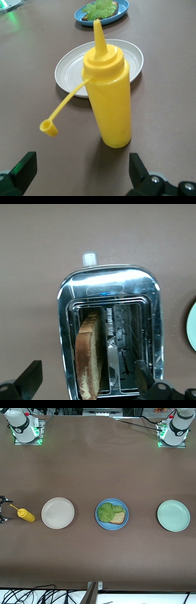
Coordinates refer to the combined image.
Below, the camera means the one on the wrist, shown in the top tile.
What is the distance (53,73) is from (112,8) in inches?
12.49

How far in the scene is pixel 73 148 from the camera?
252 millimetres

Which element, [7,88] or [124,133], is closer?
[124,133]

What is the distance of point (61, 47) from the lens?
48.4 centimetres

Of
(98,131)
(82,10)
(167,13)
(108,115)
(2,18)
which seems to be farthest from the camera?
(2,18)

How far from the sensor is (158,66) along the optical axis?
0.344m

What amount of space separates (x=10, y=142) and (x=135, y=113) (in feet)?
0.761

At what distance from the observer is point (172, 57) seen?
13.86 inches

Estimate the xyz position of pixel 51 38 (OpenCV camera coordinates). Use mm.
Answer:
(-158, -204, 538)

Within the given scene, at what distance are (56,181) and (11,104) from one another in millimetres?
216

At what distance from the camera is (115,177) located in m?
0.212

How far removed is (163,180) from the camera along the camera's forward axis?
105mm

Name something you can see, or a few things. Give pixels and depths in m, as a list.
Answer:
- bottle (108, 102): 0.160 m

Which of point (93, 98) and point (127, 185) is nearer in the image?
point (93, 98)

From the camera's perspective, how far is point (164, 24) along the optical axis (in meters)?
0.457

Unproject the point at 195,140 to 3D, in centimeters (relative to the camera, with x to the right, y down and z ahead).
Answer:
(13.8, 6.1, 22.5)

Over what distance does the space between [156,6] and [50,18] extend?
42.5 cm

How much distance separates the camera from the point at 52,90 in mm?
357
